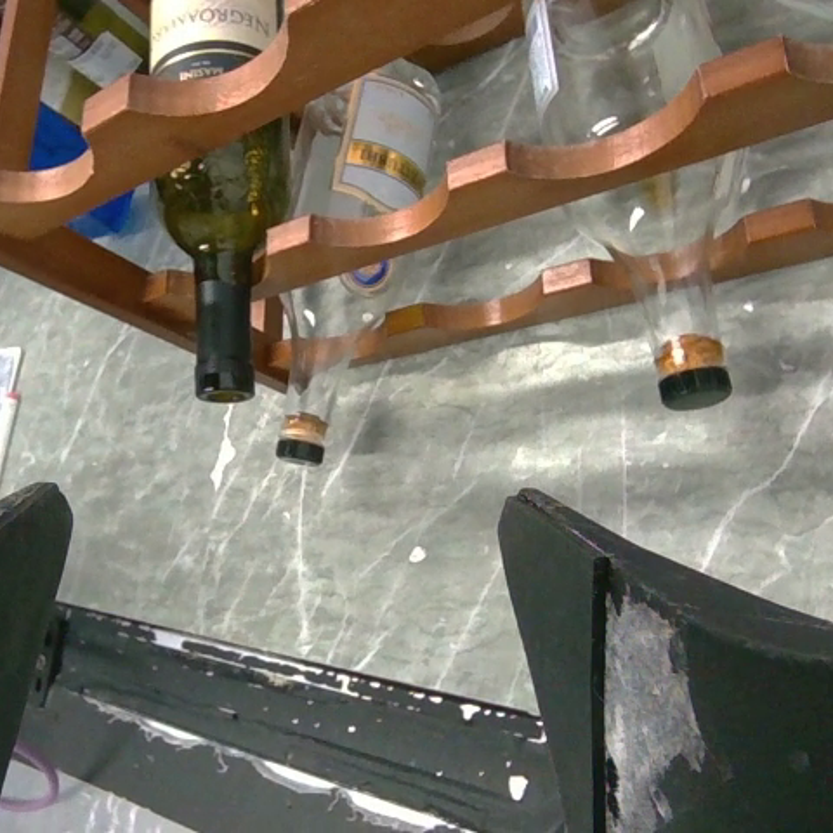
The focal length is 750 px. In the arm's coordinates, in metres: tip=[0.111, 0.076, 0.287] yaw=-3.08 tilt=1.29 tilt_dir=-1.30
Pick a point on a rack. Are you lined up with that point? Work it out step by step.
Rack: at (787, 85)
Spot straight below the gripper: (640, 612)
Gap right in the image ≈ 0.104 m
Gap up in the image ≈ 0.153 m
Image right, in the arm's axes = (cos(yaw), sin(yaw)) = (cos(-3.08), sin(-3.08)) = (-0.998, -0.062)
Image up, in the arm's axes = (-sin(yaw), cos(yaw)) = (0.062, -0.998)
Move = gap right · image right + gap up · image up = 0.104 · (-0.998, -0.062) + 0.153 · (0.062, -0.998) = (-0.094, -0.159) m
Target = tip + move = (0.111, 0.076) + (-0.094, -0.159) = (0.017, -0.083) m
Distance to move = √((-0.094)² + (-0.159)²) = 0.185 m
Lined up (within 0.02 m)? 0.185 ≥ 0.02, so no
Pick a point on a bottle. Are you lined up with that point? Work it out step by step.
Bottle: at (224, 195)
Spot straight below the gripper: (640, 612)
Gap right in the image ≈ -0.127 m
Gap up in the image ≈ 0.194 m
Image right, in the arm's axes = (cos(yaw), sin(yaw)) = (cos(-3.08), sin(-3.08)) = (-0.998, -0.062)
Image up, in the arm's axes = (-sin(yaw), cos(yaw)) = (0.062, -0.998)
Move = gap right · image right + gap up · image up = -0.127 · (-0.998, -0.062) + 0.194 · (0.062, -0.998) = (0.139, -0.186) m
Target = tip + move = (0.111, 0.076) + (0.139, -0.186) = (0.250, -0.110) m
Distance to move = √(0.139² + (-0.186)²) = 0.232 m
Lined up (within 0.02 m)? 0.232 ≥ 0.02, so no
